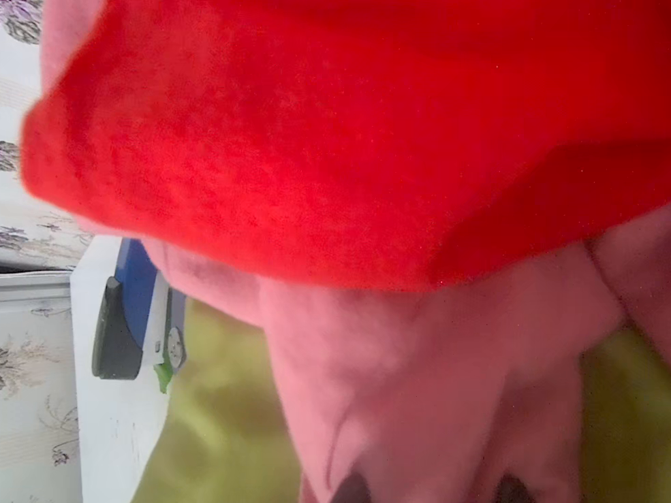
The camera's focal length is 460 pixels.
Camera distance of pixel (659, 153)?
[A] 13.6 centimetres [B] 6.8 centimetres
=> B
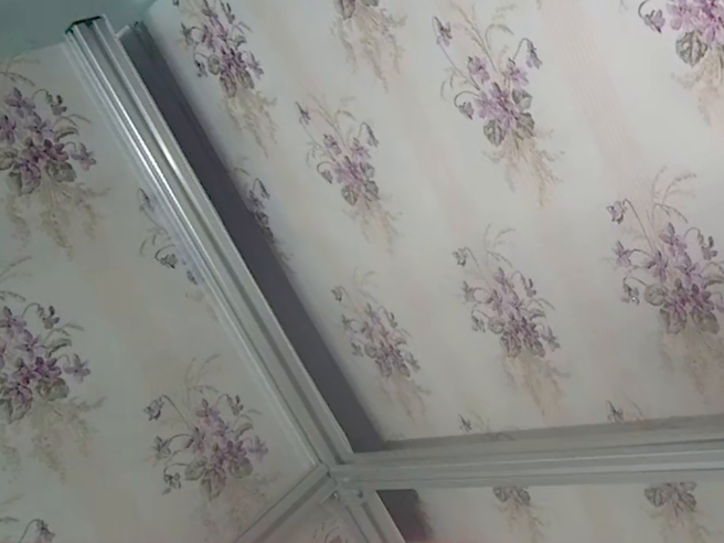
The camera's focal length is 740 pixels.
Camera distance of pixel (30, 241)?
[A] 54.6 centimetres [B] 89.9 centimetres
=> B
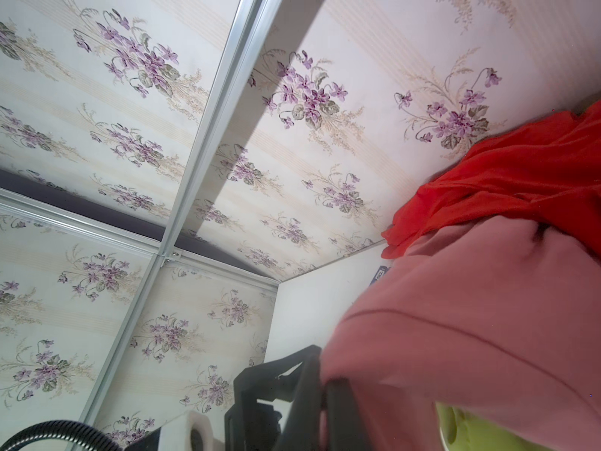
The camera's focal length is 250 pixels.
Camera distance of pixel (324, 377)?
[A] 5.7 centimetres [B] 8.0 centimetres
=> B
